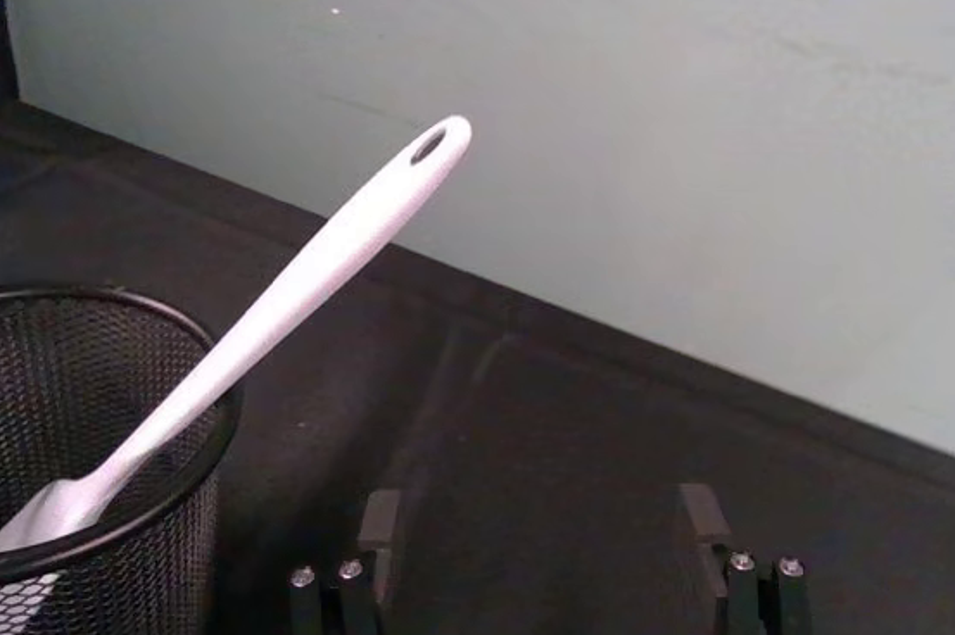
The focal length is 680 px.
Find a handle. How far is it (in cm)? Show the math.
Pixel: (358, 232)
Endpoints: (99, 489), (467, 122)
Size in the image = sqrt((467 - 99)**2 + (489 - 122)**2) = 520 px
True size ~ 11.1 cm
Distance = focal length * true size / size in the image = 680 * 11.1 / 520 = 14.5 cm
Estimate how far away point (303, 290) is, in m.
0.143
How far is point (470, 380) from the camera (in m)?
0.341
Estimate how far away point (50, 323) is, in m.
0.190
